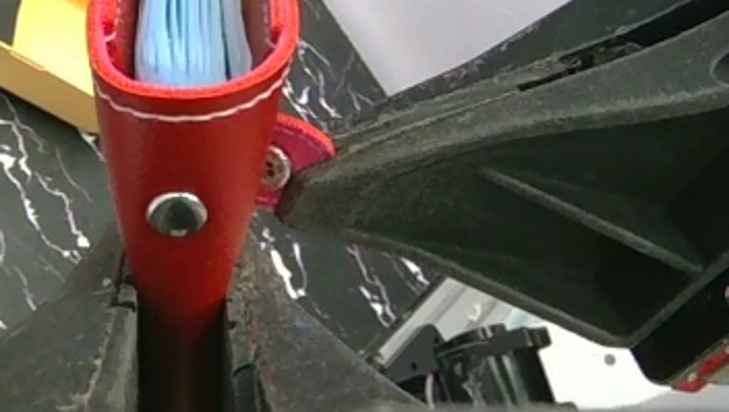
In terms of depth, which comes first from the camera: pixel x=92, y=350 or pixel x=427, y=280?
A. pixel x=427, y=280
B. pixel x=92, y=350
B. pixel x=92, y=350
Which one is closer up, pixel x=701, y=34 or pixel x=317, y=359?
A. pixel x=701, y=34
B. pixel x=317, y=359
B. pixel x=317, y=359
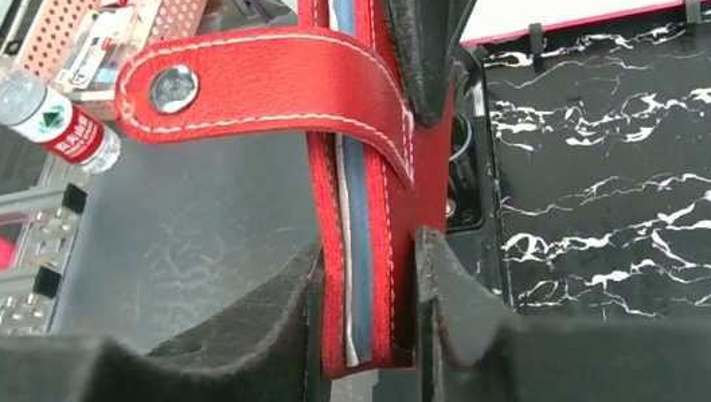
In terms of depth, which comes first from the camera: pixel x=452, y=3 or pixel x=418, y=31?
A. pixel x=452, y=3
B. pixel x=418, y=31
B. pixel x=418, y=31
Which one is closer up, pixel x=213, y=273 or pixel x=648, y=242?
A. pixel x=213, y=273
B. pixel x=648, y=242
B. pixel x=648, y=242
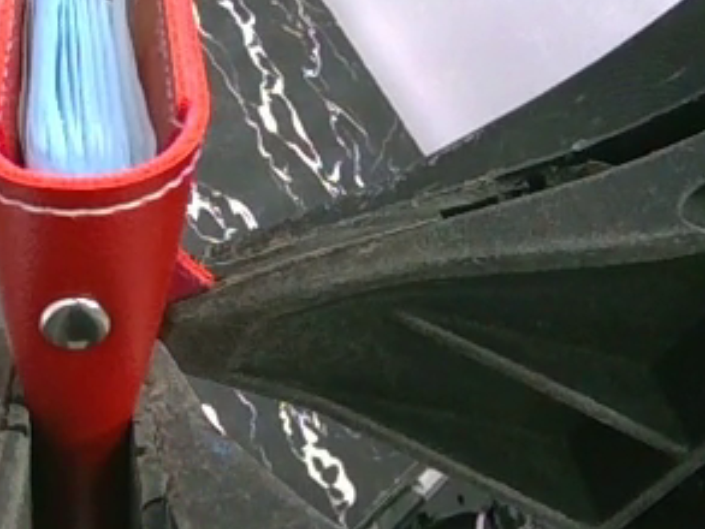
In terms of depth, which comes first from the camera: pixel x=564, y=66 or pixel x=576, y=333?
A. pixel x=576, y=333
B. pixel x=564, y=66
A. pixel x=576, y=333
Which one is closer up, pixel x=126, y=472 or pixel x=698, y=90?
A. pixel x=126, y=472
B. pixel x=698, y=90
A. pixel x=126, y=472
